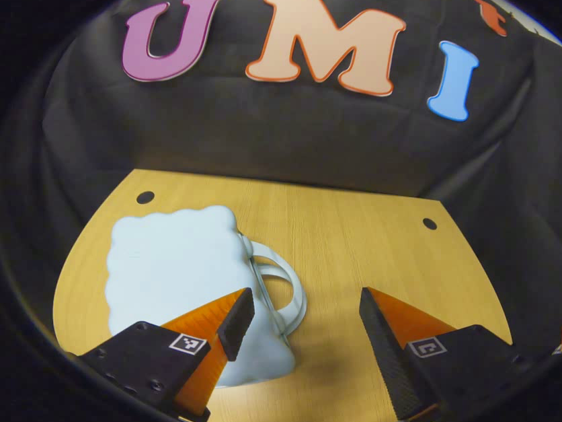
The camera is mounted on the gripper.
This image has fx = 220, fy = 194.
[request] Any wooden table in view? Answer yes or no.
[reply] Yes.
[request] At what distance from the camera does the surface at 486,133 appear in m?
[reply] 0.400 m.
